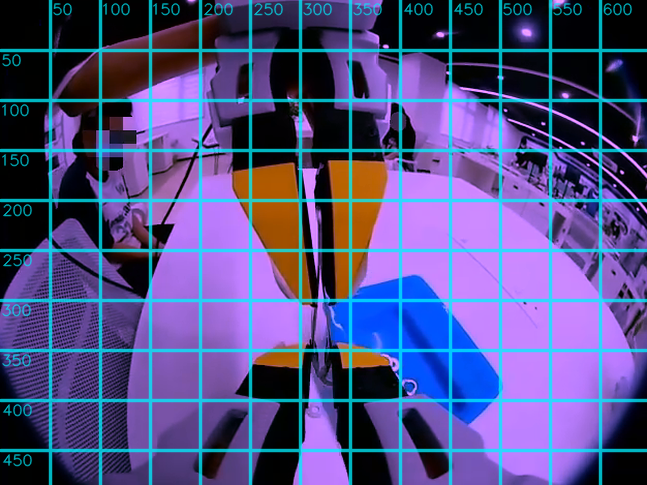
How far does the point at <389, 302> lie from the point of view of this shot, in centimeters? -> 24.2
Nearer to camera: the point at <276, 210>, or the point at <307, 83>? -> point at <276, 210>
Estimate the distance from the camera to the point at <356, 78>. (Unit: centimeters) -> 7.4
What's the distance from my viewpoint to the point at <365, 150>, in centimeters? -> 6.8
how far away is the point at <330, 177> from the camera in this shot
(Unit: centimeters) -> 6.6
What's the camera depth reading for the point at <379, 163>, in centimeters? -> 6.8
